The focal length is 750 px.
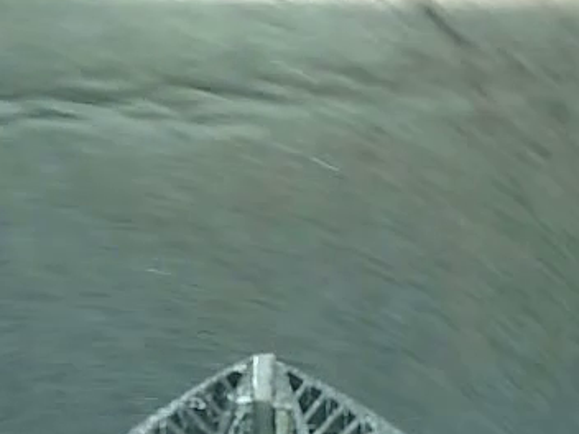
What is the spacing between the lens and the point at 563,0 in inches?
9.54

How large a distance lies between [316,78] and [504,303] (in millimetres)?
96

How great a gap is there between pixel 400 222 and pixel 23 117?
0.128m

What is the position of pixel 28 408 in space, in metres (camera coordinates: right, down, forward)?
(-0.083, 0.061, 0.242)

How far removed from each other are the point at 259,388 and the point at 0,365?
0.501ft

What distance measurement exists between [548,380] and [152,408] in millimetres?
125

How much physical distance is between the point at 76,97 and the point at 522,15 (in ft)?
0.483

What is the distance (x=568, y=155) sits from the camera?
0.236 m

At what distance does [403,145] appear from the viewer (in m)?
0.246

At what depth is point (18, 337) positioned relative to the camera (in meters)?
0.247

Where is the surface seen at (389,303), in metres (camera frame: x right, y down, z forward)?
(0.032, 0.028, 0.236)

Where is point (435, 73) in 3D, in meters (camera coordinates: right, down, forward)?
(0.048, -0.047, 0.246)

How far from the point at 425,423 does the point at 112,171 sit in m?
0.130

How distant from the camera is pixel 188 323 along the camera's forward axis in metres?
0.242

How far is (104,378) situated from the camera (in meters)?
0.241

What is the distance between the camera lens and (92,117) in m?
0.253

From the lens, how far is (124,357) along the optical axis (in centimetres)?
24.2

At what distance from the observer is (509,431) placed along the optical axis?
224 millimetres
